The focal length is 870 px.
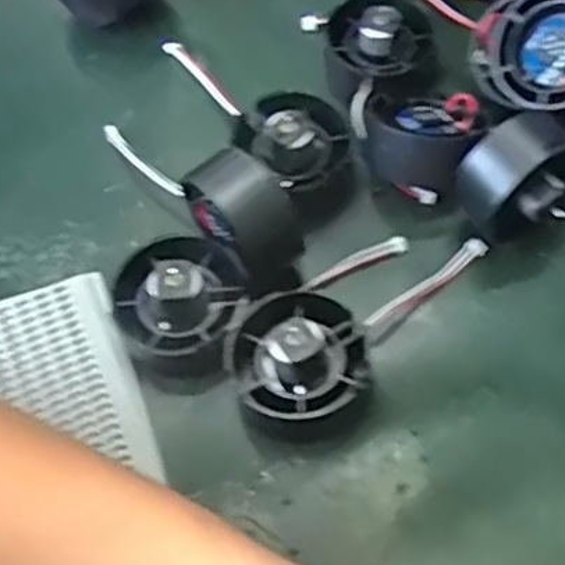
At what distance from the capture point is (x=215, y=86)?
0.439 metres

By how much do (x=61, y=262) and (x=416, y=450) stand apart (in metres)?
0.169

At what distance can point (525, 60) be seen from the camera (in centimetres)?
35.5

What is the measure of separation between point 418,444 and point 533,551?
0.055 meters

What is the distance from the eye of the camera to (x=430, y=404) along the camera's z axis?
326mm

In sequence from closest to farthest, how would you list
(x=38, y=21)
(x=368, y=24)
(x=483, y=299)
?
(x=483, y=299) < (x=368, y=24) < (x=38, y=21)

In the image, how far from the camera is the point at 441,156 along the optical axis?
358 mm

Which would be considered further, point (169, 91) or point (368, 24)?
point (169, 91)

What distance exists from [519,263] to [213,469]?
0.503ft

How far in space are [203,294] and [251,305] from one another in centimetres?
2.0

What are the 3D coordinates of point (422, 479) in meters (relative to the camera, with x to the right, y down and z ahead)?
(0.051, 0.072, 0.314)

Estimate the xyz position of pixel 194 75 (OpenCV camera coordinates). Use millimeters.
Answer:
(-43, -103, 436)

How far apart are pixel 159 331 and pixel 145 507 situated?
9.0cm

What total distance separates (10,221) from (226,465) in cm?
15.3

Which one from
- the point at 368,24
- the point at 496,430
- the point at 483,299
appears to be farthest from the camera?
the point at 368,24

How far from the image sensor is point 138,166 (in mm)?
388

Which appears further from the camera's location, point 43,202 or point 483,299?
point 43,202

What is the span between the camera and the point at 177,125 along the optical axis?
450 mm

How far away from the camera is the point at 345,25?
411 mm

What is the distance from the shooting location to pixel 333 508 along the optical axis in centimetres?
31.3

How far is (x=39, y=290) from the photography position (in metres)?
0.371

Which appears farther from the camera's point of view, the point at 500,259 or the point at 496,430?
the point at 500,259

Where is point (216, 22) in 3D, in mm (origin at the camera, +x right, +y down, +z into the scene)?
(-33, -132, 442)
